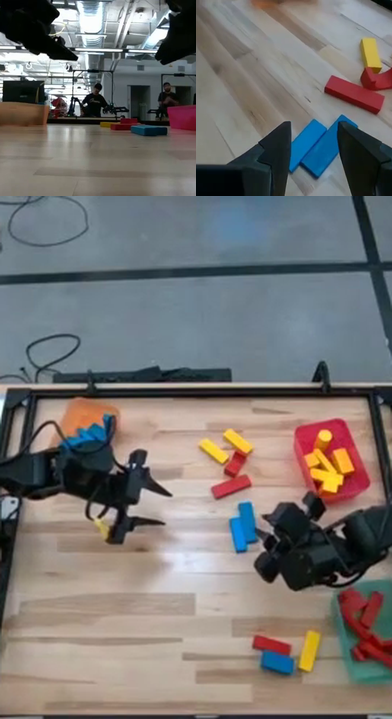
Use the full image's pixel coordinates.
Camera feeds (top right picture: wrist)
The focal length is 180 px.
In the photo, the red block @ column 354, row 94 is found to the right of the gripper.
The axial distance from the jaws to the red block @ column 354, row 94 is 6.5 inches.
